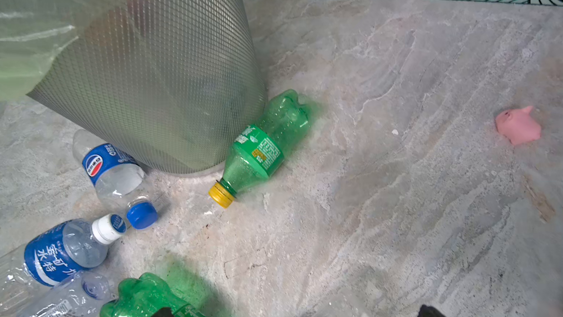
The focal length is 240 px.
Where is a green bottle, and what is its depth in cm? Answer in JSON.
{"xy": [268, 138], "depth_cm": 28.9}
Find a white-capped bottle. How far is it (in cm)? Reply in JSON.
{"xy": [71, 249], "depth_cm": 27.7}
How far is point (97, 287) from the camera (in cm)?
28.7
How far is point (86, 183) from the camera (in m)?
0.373
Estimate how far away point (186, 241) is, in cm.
31.8
